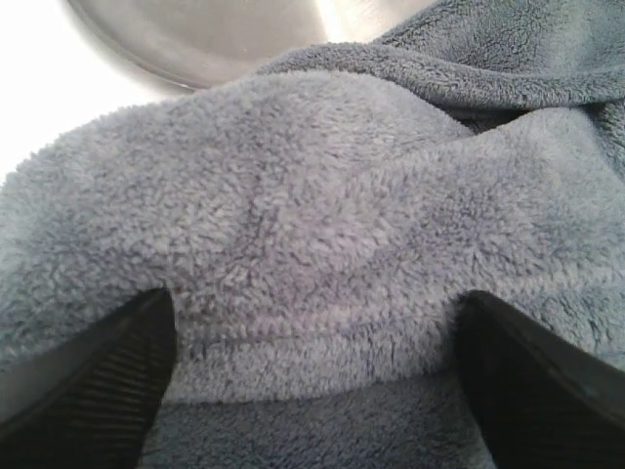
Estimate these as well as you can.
(1) distance camera the towel near 321,195
Solution: That's 0.111 m.
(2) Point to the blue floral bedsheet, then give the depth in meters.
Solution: I don't see the blue floral bedsheet anywhere in the frame.
(3) Where in the image do you see a tape measure, and how far from the camera (in meters)?
Solution: The camera can't see the tape measure from here.
